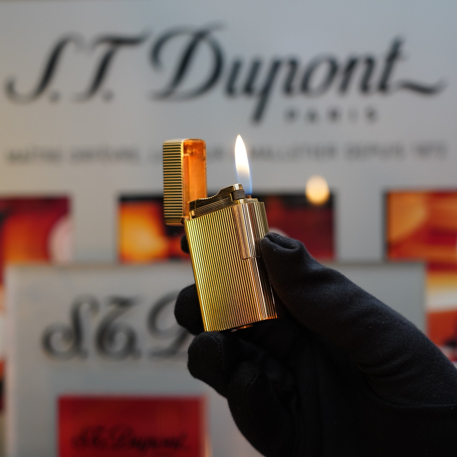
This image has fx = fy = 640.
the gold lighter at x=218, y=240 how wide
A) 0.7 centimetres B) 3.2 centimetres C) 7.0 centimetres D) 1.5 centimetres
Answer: B
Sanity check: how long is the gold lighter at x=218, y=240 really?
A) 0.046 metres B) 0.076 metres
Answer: B
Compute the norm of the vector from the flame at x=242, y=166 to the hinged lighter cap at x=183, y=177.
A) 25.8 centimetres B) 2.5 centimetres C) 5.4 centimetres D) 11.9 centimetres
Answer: B
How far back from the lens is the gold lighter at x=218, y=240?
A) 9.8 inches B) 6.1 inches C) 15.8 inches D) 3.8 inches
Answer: A
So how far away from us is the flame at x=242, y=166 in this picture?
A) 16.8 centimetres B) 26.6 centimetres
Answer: B
